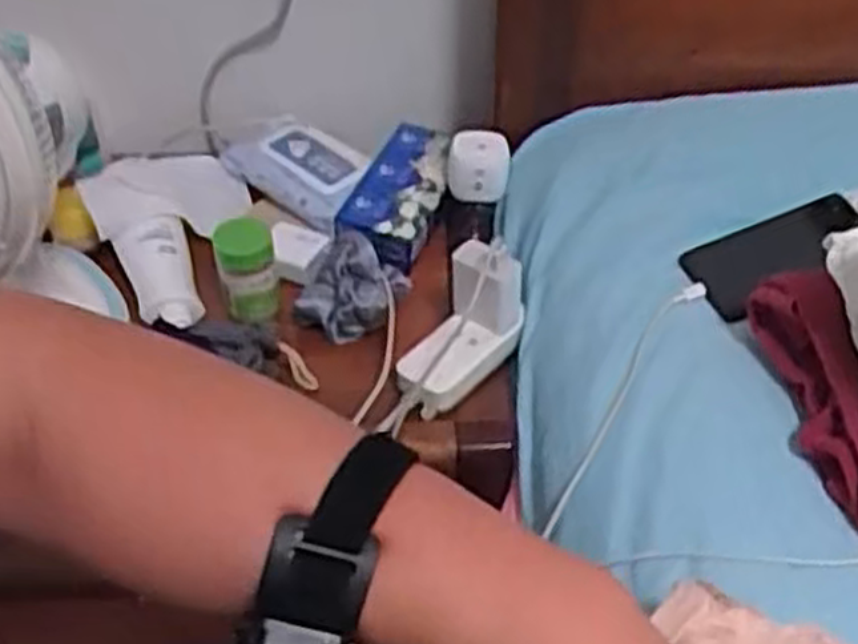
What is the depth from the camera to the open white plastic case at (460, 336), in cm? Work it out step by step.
Opposite edges: (507, 249), (422, 418)
Actual size across the view ≈ 14.7 cm
Size in pixels = √((507 − 422)² + (418 − 249)²) = 189 px
Focal length ≈ 1040 px
Distance from the camera = focal length × actual size / size in pixels = 1040 × 14.7 / 189 = 80.9 cm
